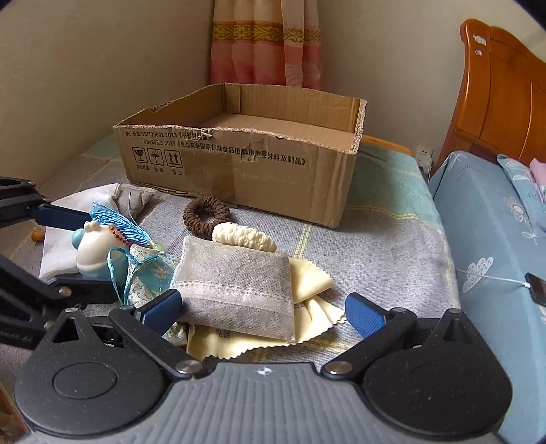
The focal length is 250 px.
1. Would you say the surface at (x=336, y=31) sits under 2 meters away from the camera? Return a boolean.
True
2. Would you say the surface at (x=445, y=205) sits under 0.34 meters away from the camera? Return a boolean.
False
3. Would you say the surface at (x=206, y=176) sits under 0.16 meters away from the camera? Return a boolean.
False
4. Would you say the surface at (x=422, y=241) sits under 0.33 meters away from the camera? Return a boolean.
True
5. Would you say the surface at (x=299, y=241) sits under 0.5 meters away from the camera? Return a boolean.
True
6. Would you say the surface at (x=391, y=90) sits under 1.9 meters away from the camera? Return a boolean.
True
